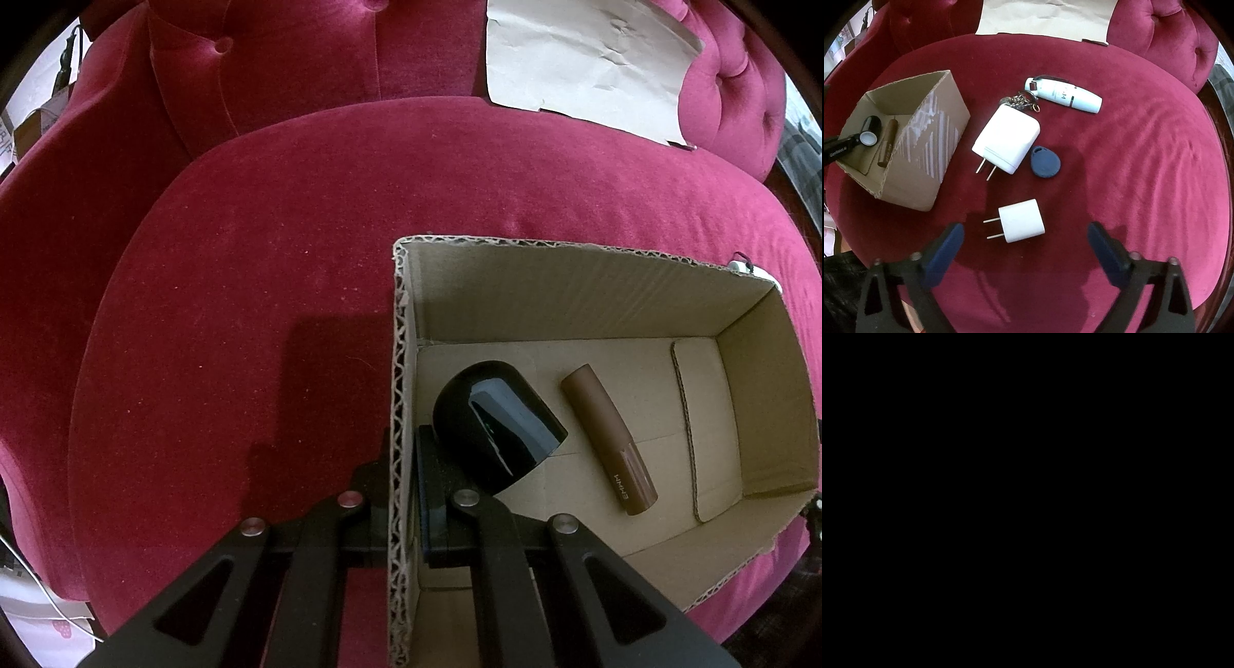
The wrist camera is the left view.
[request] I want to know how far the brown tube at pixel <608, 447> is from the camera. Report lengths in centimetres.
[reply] 11.1 centimetres from the camera.
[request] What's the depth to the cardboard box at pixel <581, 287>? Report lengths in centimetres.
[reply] Looks like 10.2 centimetres.
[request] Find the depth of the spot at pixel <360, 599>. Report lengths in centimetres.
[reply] That's 10.4 centimetres.
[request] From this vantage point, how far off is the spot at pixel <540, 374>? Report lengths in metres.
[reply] About 0.136 metres from the camera.
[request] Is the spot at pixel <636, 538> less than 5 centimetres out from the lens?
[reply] No
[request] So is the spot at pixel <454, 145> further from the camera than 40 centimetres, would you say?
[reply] No
